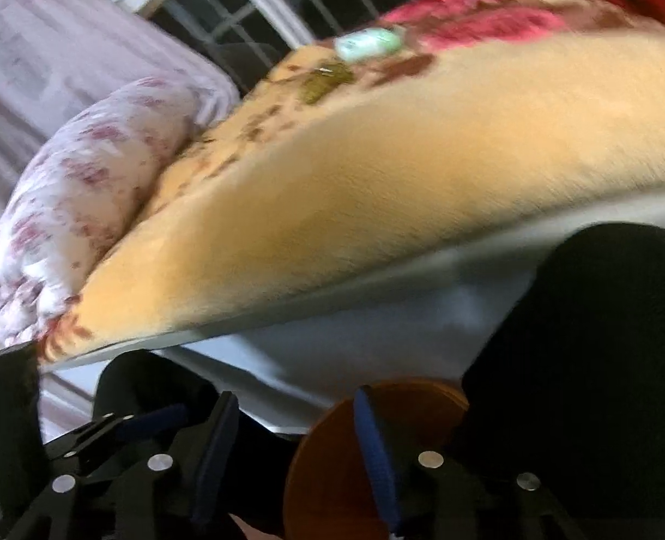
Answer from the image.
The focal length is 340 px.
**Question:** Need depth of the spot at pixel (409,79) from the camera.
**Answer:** roughly 31.2 centimeters

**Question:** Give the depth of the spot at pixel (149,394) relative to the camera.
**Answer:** roughly 28.3 centimeters

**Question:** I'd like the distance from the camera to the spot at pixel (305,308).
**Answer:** roughly 23.2 centimeters

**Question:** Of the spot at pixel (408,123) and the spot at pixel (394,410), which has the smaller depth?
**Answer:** the spot at pixel (408,123)

